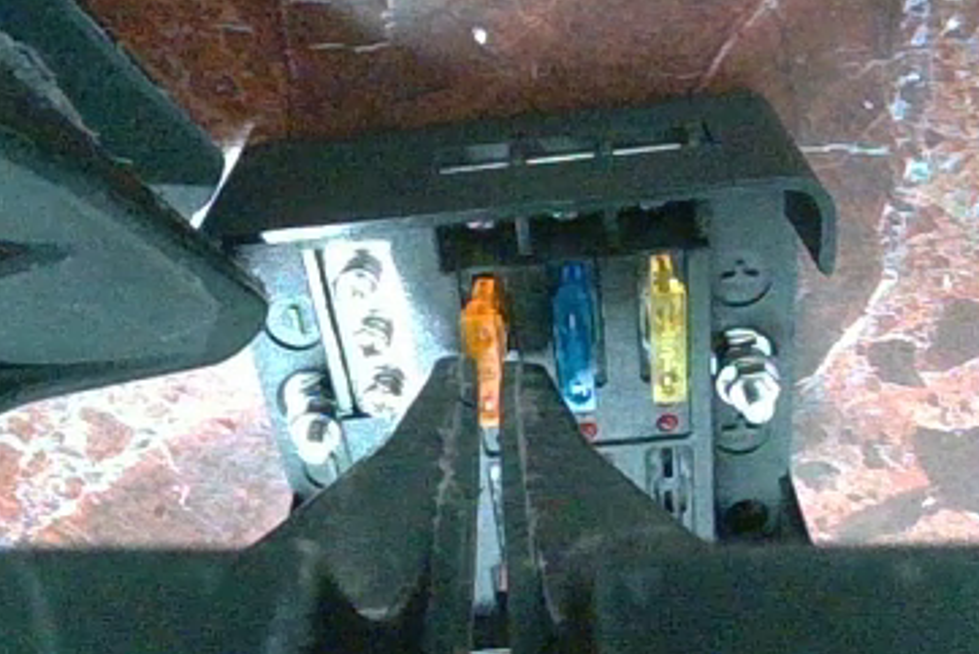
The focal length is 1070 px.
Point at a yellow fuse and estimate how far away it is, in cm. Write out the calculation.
Position in the image: (665, 294)
Opposite edges: (662, 255), (668, 402)
Apparent size = √((668 − 662)² + (402 − 255)²) = 147 px
Actual size ≈ 2.1 cm
Depth = focal length × actual size ÷ apparent size = 1070 × 2.1 ÷ 147 = 15.3 cm
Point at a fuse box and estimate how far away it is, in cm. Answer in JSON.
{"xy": [616, 251], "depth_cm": 14.6}
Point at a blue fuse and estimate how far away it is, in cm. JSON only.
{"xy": [576, 299], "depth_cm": 14.7}
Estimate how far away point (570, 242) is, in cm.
14.7
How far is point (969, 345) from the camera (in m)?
0.186
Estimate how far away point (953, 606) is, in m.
0.033
